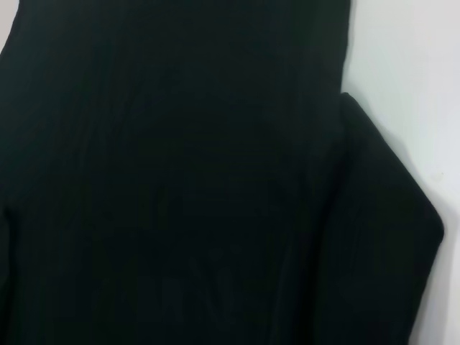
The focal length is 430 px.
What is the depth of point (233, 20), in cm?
36.5
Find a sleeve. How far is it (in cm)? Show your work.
Location: (384, 230)
Edge pixels: (325, 218), (443, 235)
Apparent span = sqrt((443 - 325)^2 + (235 - 218)^2) = 119 px
True span ≈ 5.9 cm
Depth = focal length * true span / apparent span = 430 * 5.9 / 119 = 21.3 cm
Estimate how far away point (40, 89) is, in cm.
51.4
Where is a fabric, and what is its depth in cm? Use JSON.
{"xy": [189, 163], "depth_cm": 32.3}
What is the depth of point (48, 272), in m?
0.361
